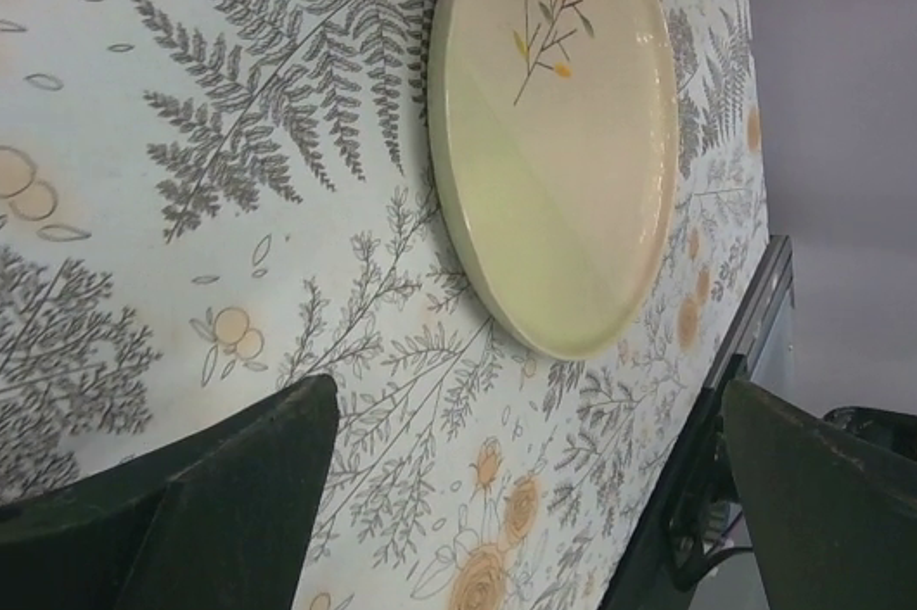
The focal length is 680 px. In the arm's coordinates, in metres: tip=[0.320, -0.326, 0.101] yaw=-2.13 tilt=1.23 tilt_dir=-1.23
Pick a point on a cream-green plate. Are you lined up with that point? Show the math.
Cream-green plate: pixel (554, 135)
Spot straight below the gripper: (283, 367)
Offset right in the picture ≈ 0.131 m
Offset up in the picture ≈ 0.087 m
Picture right, in the arm's axes = (cos(yaw), sin(yaw)) = (cos(-2.13), sin(-2.13)) = (-0.531, -0.848)
Picture up, in the arm's axes = (-sin(yaw), cos(yaw)) = (0.848, -0.531)
Move = offset right * picture right + offset up * picture up = 0.131 * (-0.531, -0.848) + 0.087 * (0.848, -0.531) = (0.004, -0.157) m
Goal = tip + move = (0.320, -0.326) + (0.004, -0.157) = (0.324, -0.483) m
Distance to move = sqrt(0.004^2 + (-0.157)^2) = 0.157 m
Lined up (within 0.02 m)? 0.157 >= 0.02, so no
